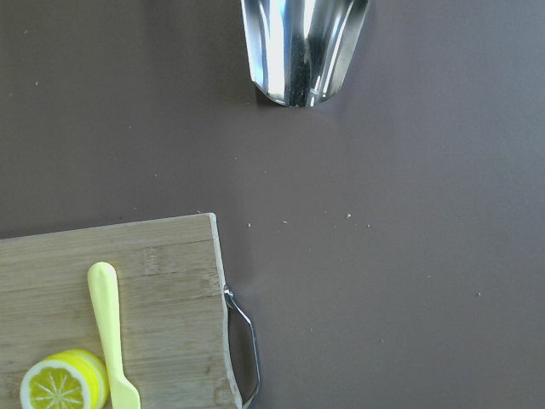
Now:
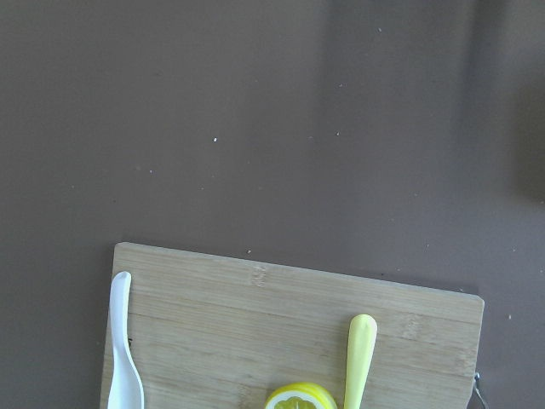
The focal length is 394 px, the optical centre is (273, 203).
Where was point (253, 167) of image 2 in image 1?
out of view
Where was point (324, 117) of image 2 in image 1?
[19, 70]
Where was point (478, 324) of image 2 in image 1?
[210, 239]
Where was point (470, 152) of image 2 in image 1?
[167, 71]
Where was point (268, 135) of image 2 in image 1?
out of view
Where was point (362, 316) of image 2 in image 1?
[96, 265]
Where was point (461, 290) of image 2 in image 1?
[198, 212]
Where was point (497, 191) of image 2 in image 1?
[203, 103]
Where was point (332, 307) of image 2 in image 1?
[70, 264]
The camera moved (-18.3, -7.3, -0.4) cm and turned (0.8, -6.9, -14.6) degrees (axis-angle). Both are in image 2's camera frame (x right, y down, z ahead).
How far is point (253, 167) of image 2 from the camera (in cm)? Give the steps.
In image 1: out of view, so can't triangulate
Depth ≈ 36.5 cm
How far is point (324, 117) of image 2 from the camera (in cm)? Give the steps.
In image 1: (19, 70)
Lens distortion: small
Corrected for the turn = (19, 70) rotated by (-0.8, 6.9, 14.6) degrees = (119, 34)
Shift in x = 119 - 324 = -205 px
Pixels from centre = 119 - 273 = -154 px
Depth = (focal length · move right - pixels from centre · move ahead) / shift = (394 · (-18.3) - (-154) · (-0.4)) / (-205) = (-7210.2 - 61.6) / (-205) = -7271.8 / (-205) = 35.5 cm
